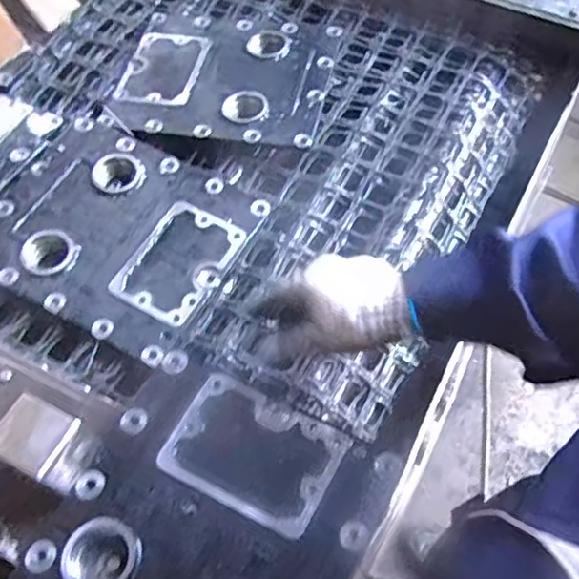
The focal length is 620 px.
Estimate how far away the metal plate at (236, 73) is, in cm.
71.8
